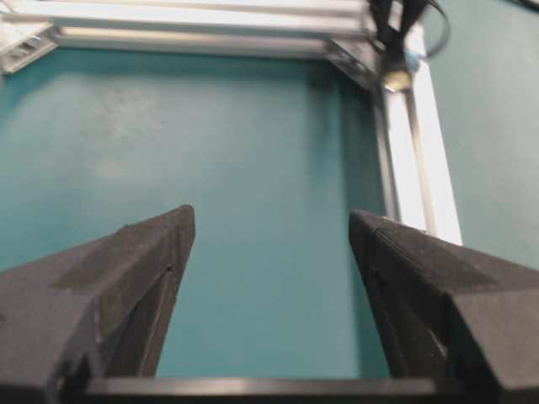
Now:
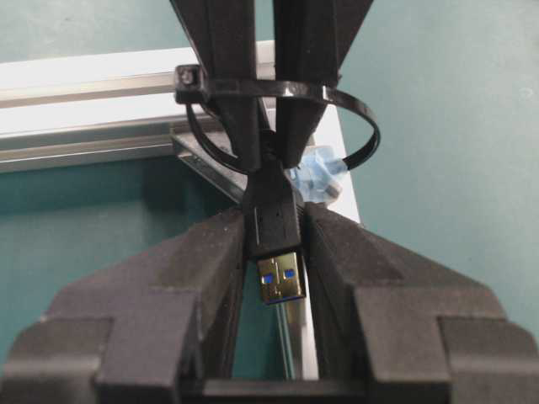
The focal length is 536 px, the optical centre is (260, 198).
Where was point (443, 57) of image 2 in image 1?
[474, 34]
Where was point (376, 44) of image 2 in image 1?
[436, 23]
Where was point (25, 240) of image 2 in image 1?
[238, 86]
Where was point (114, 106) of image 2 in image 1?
[302, 18]
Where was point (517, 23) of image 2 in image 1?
[519, 24]
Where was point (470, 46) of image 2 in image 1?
[490, 31]
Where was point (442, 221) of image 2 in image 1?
[468, 111]
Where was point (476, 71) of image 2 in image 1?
[493, 44]
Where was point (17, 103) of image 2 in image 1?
[251, 11]
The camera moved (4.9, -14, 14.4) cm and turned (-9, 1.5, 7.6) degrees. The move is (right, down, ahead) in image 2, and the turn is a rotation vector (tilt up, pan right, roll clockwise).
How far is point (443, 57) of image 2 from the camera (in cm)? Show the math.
Same point in image 1: (474, 34)
Lens distortion: small
Corrected for the turn = (474, 34) rotated by (9, -1.5, -7.6) degrees = (441, -90)
Shift in y = -90 - 57 = -147 px
Pixels from centre = -90 - 198 = -288 px
Depth = (focal length · move down - pixels from centre · move ahead) / shift = (536 · (-14) - (-288) · 14.4) / (-147) = (-7504 - (-4147.2)) / (-147) = -3356.8 / (-147) = 22.8 cm
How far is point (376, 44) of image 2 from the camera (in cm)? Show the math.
Same point in image 1: (436, 23)
Lens distortion: small
Corrected for the turn = (436, 23) rotated by (9, -1.5, -7.6) degrees = (401, -97)
Shift in y = -97 - 44 = -141 px
Pixels from centre = -97 - 198 = -295 px
Depth = (focal length · move down - pixels from centre · move ahead) / shift = (536 · (-14) - (-295) · 14.4) / (-141) = (-7504 - (-4248)) / (-141) = -3256 / (-141) = 23.1 cm
